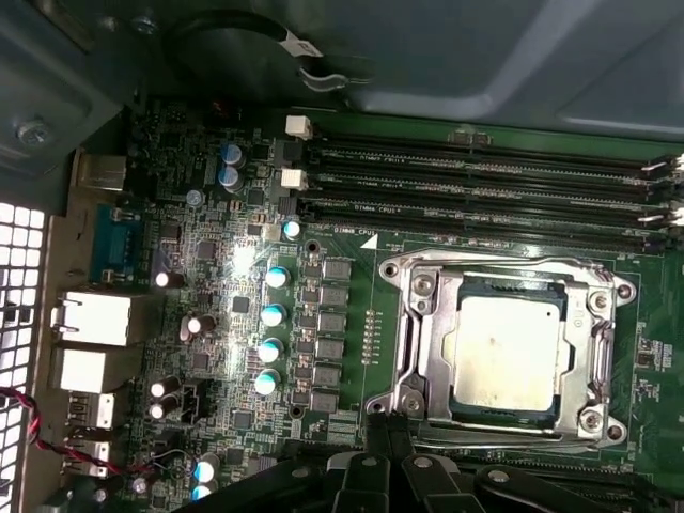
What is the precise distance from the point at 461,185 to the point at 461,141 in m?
0.018

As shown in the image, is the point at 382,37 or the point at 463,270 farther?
the point at 463,270

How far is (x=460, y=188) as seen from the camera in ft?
0.559

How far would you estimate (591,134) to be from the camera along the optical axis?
0.170 metres

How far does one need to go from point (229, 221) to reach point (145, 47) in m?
0.068

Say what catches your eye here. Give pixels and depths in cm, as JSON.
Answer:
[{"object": "cpu cover", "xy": [426, 342], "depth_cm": 16.4}]

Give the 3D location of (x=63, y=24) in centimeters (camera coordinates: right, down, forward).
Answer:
(-6.4, -5.6, 9.7)

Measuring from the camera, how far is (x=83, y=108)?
4.54 inches

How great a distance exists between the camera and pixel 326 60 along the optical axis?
143 millimetres

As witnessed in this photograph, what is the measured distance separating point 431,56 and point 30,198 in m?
0.133

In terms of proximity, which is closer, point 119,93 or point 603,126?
point 119,93

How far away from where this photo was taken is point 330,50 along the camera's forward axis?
0.137 meters

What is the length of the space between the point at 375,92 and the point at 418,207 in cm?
4.8

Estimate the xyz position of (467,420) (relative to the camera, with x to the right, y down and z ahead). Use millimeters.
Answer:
(50, 61, 164)

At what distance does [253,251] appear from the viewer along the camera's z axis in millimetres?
172

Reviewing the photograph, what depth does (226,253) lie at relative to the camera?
0.172m

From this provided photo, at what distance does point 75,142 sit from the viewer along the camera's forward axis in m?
0.124
